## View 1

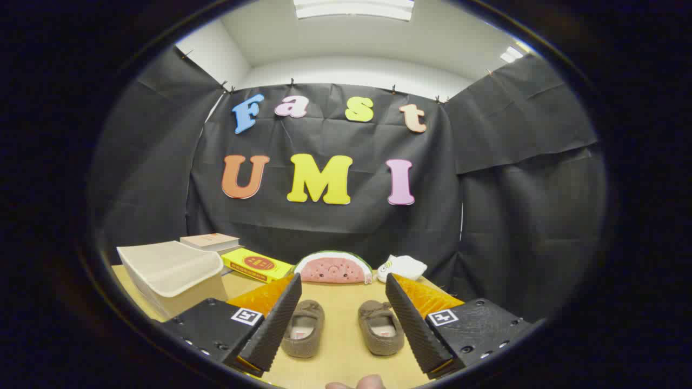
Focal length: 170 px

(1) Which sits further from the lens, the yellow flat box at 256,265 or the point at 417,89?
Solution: The point at 417,89.
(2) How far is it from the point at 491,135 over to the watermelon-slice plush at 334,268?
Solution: 111.9 centimeters.
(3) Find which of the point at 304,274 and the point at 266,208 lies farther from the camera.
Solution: The point at 266,208.
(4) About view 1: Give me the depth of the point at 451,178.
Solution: 99.9 centimeters.
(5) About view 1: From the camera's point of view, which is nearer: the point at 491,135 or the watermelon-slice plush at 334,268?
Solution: The watermelon-slice plush at 334,268.
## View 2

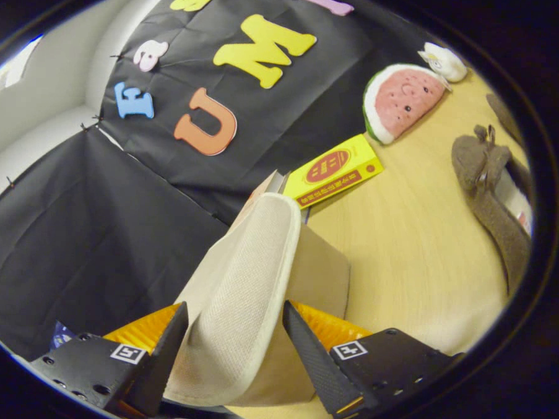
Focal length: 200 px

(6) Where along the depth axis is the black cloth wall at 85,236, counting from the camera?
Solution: 62.9 centimeters.
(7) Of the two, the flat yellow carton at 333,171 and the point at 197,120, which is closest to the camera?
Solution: The flat yellow carton at 333,171.
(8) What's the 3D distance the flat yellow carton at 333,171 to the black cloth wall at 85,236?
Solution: 112.5 centimeters.
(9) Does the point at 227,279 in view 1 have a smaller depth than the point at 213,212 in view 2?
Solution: Yes.
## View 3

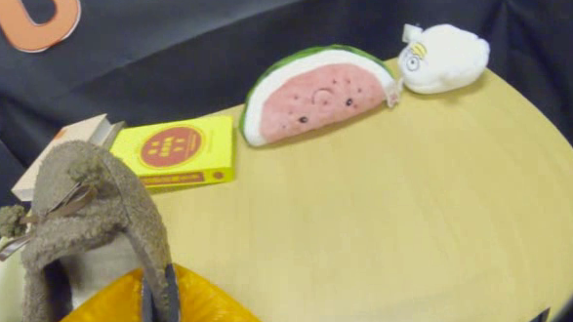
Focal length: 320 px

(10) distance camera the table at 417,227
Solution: 38.6 centimeters.
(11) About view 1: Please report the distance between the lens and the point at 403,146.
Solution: 103.0 centimeters.
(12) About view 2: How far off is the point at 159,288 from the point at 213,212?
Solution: 57.0 centimeters.
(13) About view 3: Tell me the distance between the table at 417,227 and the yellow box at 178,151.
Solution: 43.8 centimeters.
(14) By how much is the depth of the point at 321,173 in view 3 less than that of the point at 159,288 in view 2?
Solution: 26.7 centimeters.
